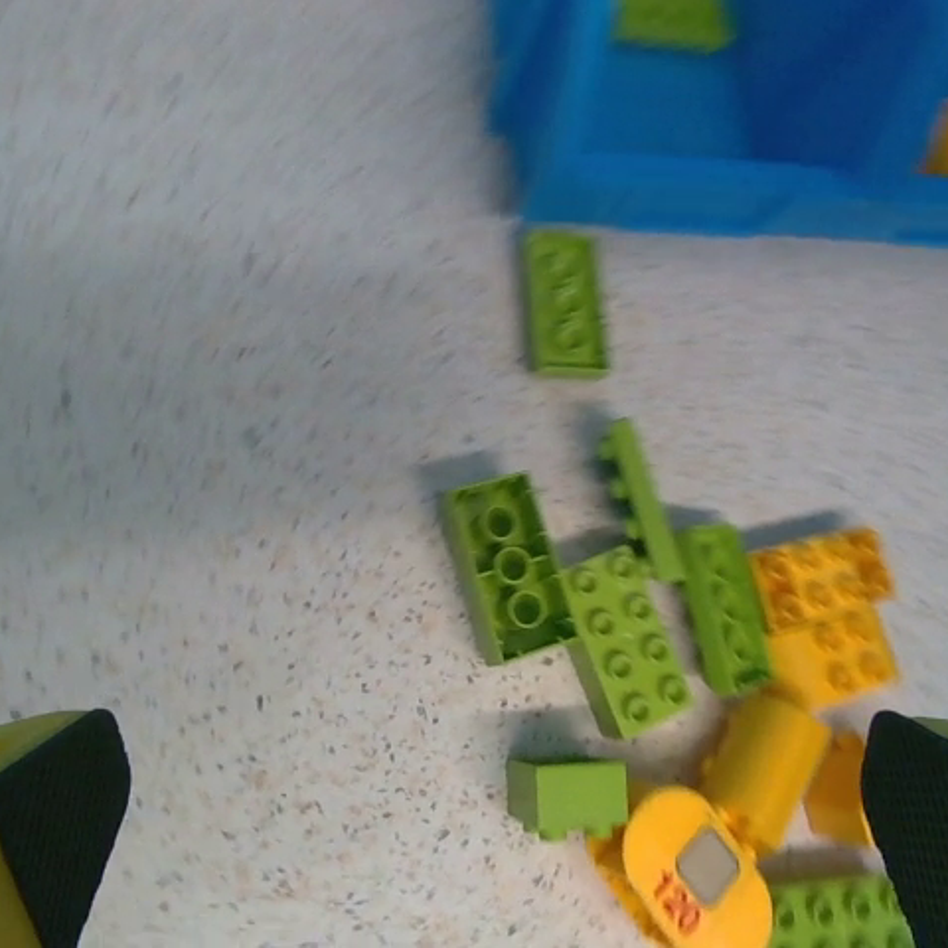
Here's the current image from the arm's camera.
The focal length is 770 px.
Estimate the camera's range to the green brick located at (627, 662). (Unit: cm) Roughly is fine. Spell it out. Twenty-eight centimetres.
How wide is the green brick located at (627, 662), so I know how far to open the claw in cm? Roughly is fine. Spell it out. Three centimetres.
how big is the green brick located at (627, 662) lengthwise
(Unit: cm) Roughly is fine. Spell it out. Six centimetres.
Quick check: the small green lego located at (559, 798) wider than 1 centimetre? Yep.
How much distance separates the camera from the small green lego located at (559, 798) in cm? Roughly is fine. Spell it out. Twenty-five centimetres.
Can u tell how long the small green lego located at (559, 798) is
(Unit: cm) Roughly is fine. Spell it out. Four centimetres.
